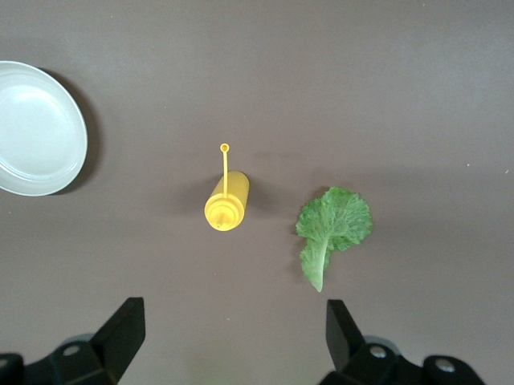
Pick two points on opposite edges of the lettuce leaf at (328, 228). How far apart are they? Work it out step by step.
Real size ≈ 14.1 cm
Endpoints: (302, 260), (357, 195)
Size in the image = √((357 - 302)² + (260 - 195)²) = 85 px
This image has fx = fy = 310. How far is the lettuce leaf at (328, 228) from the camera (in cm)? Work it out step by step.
Distance from the camera = focal length × real size / size in the image = 310 × 14.1 / 85 = 51.4 cm
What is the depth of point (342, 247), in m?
0.530
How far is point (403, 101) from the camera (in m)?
0.468
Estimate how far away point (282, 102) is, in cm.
47.0
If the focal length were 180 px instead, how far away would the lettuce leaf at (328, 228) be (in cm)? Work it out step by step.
Distance from the camera = focal length × real size / size in the image = 180 × 14.1 / 85 = 29.9 cm
